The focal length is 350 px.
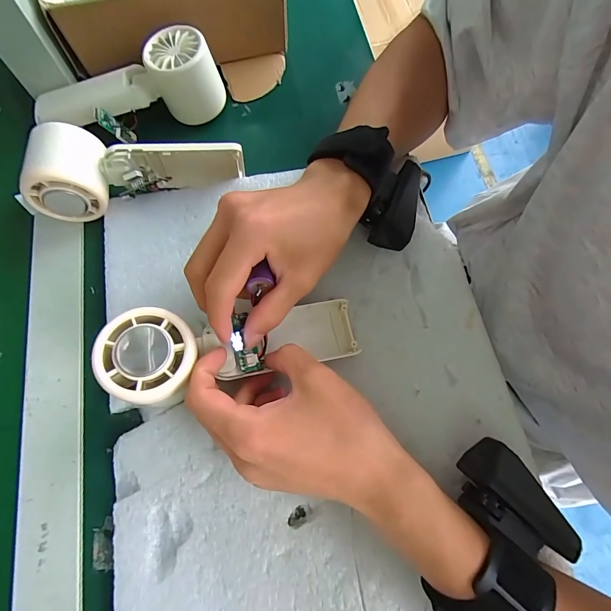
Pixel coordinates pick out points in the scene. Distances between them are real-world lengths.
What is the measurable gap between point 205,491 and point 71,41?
38.5 centimetres

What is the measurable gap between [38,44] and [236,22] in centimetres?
16.7

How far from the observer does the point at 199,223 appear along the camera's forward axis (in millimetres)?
285

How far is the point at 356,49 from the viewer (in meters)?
0.366

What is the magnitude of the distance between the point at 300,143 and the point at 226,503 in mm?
332

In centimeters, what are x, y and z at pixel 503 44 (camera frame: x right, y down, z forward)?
(13.7, -18.1, 24.0)

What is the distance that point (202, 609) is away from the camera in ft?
0.677

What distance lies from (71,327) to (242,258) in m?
0.171

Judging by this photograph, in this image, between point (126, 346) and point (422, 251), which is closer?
point (126, 346)

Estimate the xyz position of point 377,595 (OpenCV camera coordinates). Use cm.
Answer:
(4.3, 17.6, 20.9)

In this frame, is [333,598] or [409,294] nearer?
[333,598]

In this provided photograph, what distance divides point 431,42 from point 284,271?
0.785 ft

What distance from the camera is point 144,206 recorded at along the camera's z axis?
291mm

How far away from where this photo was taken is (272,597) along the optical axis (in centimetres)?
20.9

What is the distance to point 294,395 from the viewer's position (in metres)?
0.194

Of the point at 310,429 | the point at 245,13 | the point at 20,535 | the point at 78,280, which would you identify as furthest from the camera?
the point at 245,13

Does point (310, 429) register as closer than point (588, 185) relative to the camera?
Yes

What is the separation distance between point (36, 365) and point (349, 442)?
9.41 inches

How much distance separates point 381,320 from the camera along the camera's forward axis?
26.7 cm

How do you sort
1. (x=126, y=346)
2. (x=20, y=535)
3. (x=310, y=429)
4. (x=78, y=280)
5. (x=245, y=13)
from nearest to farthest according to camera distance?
(x=310, y=429)
(x=126, y=346)
(x=20, y=535)
(x=78, y=280)
(x=245, y=13)

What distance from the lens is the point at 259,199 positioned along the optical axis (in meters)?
0.197

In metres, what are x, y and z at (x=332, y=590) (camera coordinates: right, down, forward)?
(0.016, 0.174, 0.211)

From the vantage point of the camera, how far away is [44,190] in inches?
10.03
